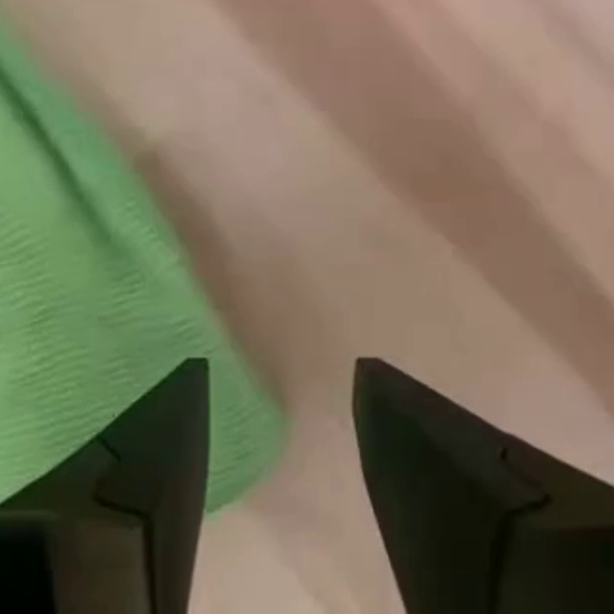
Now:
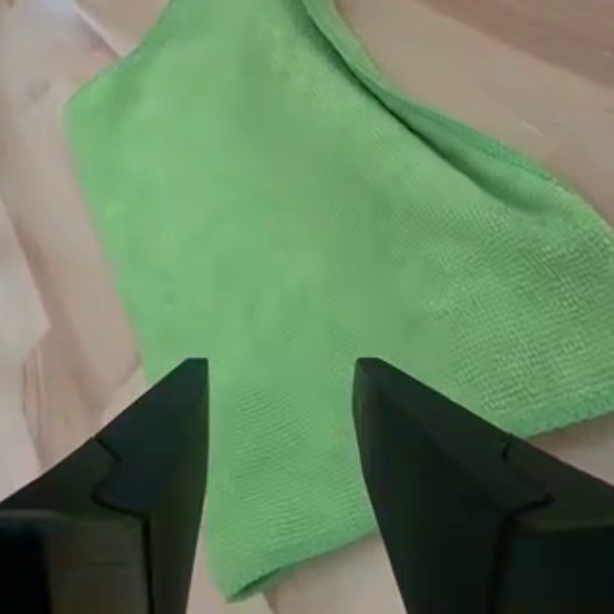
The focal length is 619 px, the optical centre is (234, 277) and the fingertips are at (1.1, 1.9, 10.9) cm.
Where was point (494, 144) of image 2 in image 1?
[90, 126]
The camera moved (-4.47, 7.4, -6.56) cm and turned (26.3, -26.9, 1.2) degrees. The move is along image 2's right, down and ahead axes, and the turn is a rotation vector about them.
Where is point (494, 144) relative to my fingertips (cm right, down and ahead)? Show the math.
In image 1: (90, 126)
Lens distortion: small
Corrected for the turn = (90, 126) rotated by (-26.3, 26.9, -1.2) degrees = (391, 421)
Shift in y = 421 − 144 = 277 px
Pixels from centre = 421 − 277 = 144 px
Depth = (focal length × move down − pixels from centre × move ahead) / shift = (619 × 7.4 − 144 × (-6.56)) / 277 = (4580.6 − (-944.64)) / 277 = 5525.24 / 277 = 19.9 cm
Right of the camera = (x − centre x) × depth / focal length = (494 − 234) × 19.9 / 619 = 8.4 cm
Down from the camera = (y − centre y) × depth / focal length = (144 − 277) × 19.9 / 619 = -4.3 cm
From the fingertips = (right, down, depth) − fingertips = (8.4, -4.3, 19.9) − (1.1, 1.9, 10.9) = (7.3, -6.2, 9.0) cm
Is that point where the fingertips would close? no
